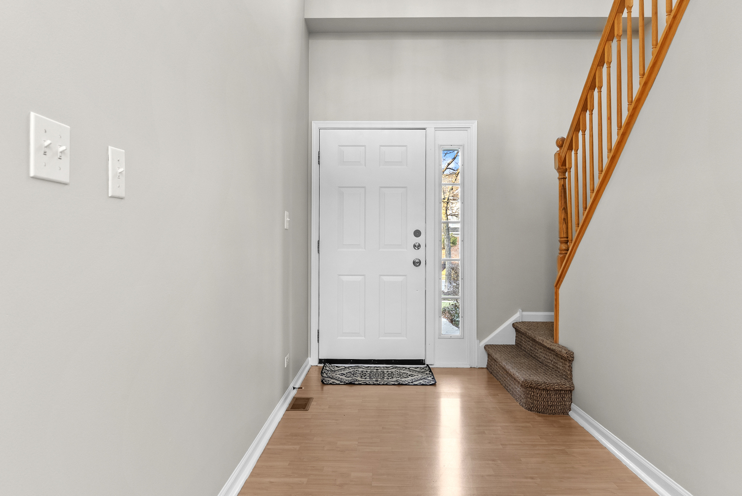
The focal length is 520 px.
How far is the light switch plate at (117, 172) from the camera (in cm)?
121.1
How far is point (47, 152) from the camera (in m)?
0.96
